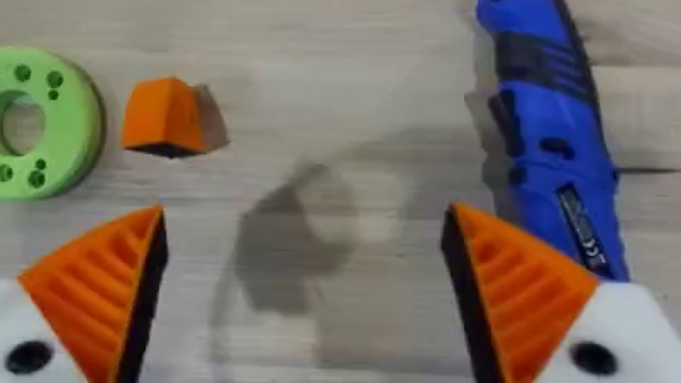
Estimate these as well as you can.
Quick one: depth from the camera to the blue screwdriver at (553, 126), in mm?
About 323 millimetres

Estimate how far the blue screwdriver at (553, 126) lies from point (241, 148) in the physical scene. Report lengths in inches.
About 6.7 inches

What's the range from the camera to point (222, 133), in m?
About 0.360 metres

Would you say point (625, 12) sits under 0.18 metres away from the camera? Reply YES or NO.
NO

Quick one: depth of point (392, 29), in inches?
About 14.2 inches

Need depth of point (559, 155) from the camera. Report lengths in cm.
About 32.1 centimetres

